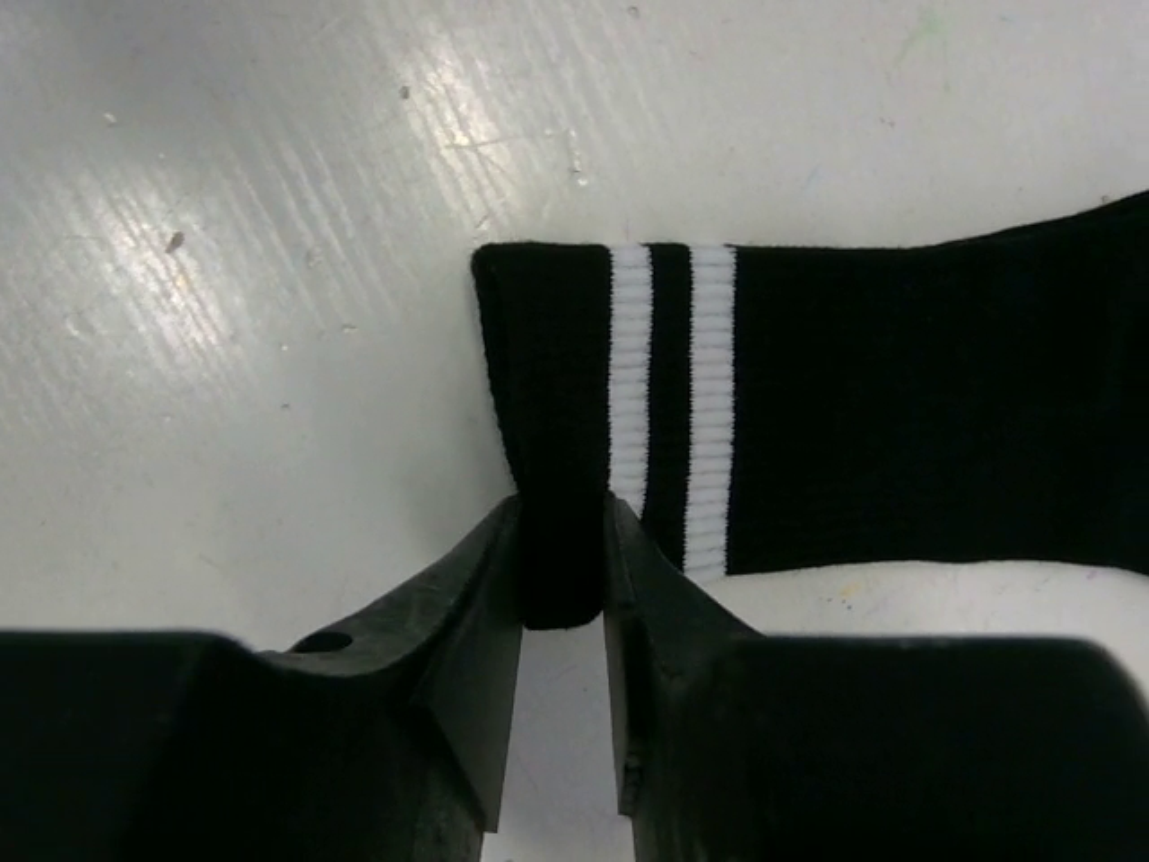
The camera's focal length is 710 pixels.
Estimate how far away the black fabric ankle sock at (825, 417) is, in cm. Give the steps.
True span ≈ 7.3 cm
Edges: (812, 247), (836, 562)
Span in the image = √((836 − 812)² + (562 − 247)²) = 316 px
Distance = focal length × true span / span in the image = 710 × 7.3 / 316 = 16.4 cm
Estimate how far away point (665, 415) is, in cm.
15.0
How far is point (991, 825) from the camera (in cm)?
2.9
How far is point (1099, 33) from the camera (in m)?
0.163
